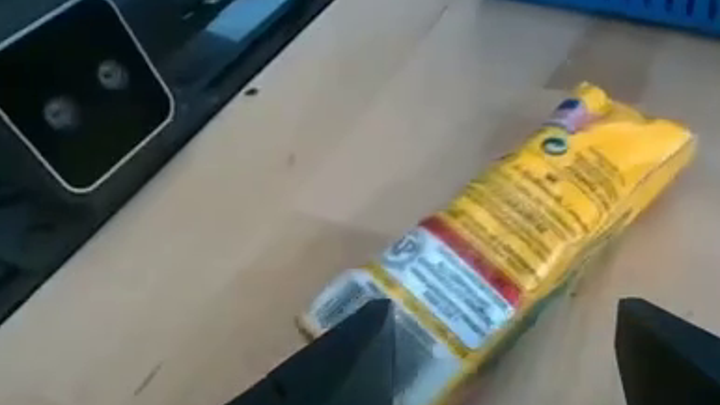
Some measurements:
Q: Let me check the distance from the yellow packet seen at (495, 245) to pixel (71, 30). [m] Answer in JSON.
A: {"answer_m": 0.123}
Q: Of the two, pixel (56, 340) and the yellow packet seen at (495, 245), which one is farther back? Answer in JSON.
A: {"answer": "pixel (56, 340)"}
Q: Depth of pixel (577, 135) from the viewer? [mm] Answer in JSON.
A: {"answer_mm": 137}
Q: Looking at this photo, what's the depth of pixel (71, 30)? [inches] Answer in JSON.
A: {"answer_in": 6.7}
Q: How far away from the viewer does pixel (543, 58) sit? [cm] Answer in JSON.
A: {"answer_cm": 20.7}
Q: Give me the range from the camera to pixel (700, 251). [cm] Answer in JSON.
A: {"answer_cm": 13.6}
